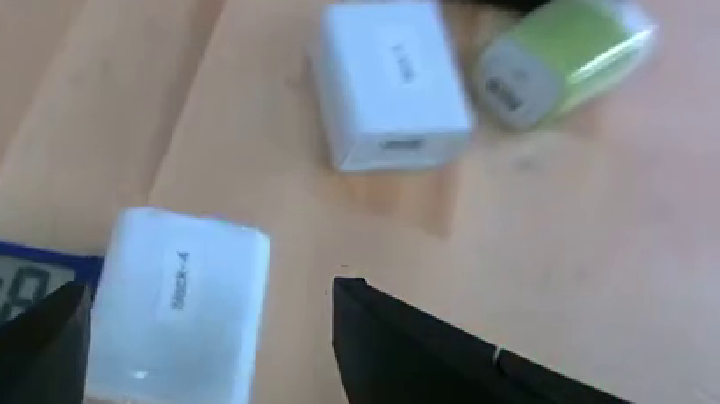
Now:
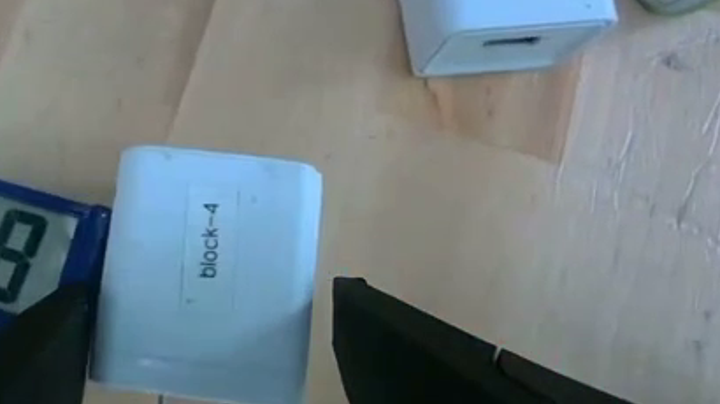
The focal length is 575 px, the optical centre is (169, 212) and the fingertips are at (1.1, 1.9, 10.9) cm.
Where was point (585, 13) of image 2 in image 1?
[450, 122]
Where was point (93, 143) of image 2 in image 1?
[83, 216]
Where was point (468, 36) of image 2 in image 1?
[369, 137]
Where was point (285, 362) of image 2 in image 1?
[236, 380]
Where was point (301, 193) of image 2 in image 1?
[254, 250]
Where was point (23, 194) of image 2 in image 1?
[30, 254]
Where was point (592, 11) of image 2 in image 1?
[454, 121]
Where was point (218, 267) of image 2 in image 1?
[186, 302]
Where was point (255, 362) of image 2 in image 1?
[213, 376]
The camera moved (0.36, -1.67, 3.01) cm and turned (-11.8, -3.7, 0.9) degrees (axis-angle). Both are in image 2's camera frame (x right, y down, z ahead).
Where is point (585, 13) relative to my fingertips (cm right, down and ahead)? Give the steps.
In image 1: (450, 122)
Lens distortion: small
Without the rotation = (450, 122) rotated by (11.8, 3.7, -0.9) degrees = (513, -16)
Disparity in x = 513 − 585 = -72 px
Pixels from centre = 513 − 169 = 344 px
Depth = (focal length × move right − pixels from centre × move ahead) ÷ disparity = (575 × 0.36 − 344 × 3.01) ÷ (-72) = (207 − 1035.44) ÷ (-72) = -828.44 ÷ (-72) = 11.5 cm
Right of the camera = (x − centre x) × depth ÷ focal length = (585 − 169) × 11.5 ÷ 575 = 8.3 cm
Down from the camera = (y − centre y) × depth ÷ focal length = (13 − 212) × 11.5 ÷ 575 = -4.0 cm
Offset = (right, down, depth) − fingertips = (8.3, -4.0, 11.5) − (1.1, 1.9, 10.9) = (7.2, -5.9, 0.6) cm
Between the fingers? no
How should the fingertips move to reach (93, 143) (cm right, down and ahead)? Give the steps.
In image 1: (83, 216)
Lens distortion: small
Without the rotation = (83, 216) rotated by (11.8, 3.7, -0.9) degrees = (119, 98)
Disparity in y = 98 − 143 = -45 px
Pixels from centre = 98 − 212 = -114 px
Depth = (focal length × move down − pixels from centre × move ahead) ÷ disparity = (575 × (-1.67) − (-114) × 3.01) ÷ (-45) = (-960.25 − (-343.14)) ÷ (-45) = -617.11 ÷ (-45) = 13.7 cm
Right of the camera = (x − centre x) × depth ÷ focal length = (93 − 169) × 13.7 ÷ 575 = -1.8 cm
Down from the camera = (y − centre y) × depth ÷ focal length = (143 − 212) × 13.7 ÷ 575 = -1.6 cm
Offset = (right, down, depth) − fingertips = (-1.8, -1.6, 13.7) − (1.1, 1.9, 10.9) = (-2.9, -3.5, 2.8) cm
Between the fingers? no
